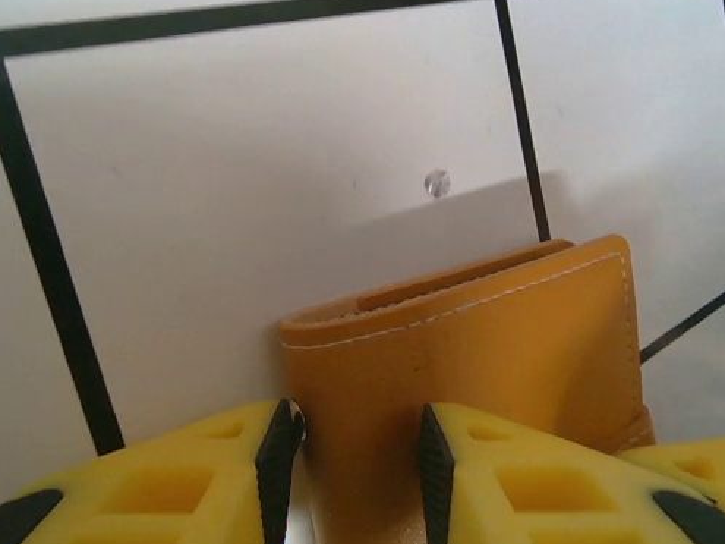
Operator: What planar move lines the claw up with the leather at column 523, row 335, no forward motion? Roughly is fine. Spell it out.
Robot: Three centimetres to the right, one centimetre up.
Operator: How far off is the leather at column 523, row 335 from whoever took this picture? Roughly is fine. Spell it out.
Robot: Eleven centimetres.
